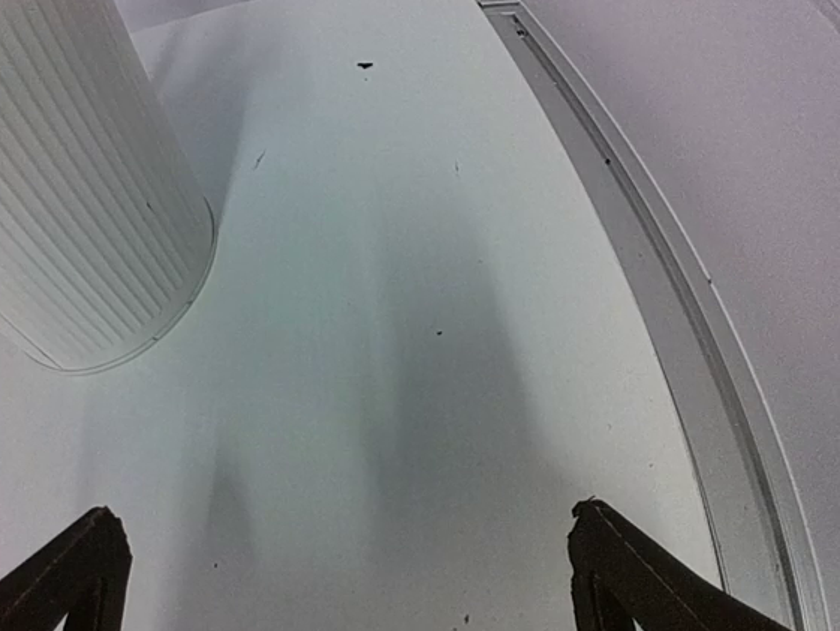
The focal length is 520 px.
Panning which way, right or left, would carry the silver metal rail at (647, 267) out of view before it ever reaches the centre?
left
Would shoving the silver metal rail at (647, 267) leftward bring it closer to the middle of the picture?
yes
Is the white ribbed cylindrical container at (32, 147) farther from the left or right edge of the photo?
right
